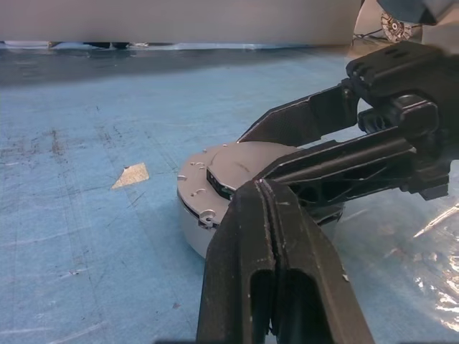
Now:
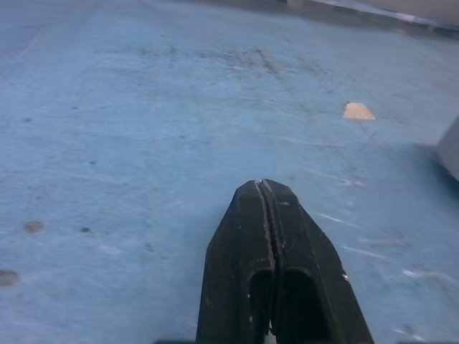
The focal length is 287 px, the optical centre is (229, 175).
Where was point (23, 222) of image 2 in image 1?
out of view
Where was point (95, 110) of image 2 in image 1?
out of view
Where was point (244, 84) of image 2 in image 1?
[7, 183]
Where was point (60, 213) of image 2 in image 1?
out of view
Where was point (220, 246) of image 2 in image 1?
on the gripper
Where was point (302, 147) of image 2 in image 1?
[35, 246]
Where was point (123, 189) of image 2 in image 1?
out of view
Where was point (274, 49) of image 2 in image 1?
[75, 124]
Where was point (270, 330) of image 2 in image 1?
on the gripper
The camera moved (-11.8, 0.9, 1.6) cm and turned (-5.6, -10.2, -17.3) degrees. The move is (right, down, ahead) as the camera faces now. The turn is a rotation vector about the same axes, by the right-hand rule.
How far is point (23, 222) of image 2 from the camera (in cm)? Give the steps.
In image 1: out of view, so can't triangulate
Depth ≈ 9.2 cm
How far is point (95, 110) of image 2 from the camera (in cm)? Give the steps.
In image 1: out of view, so can't triangulate
Depth ≈ 14.6 cm
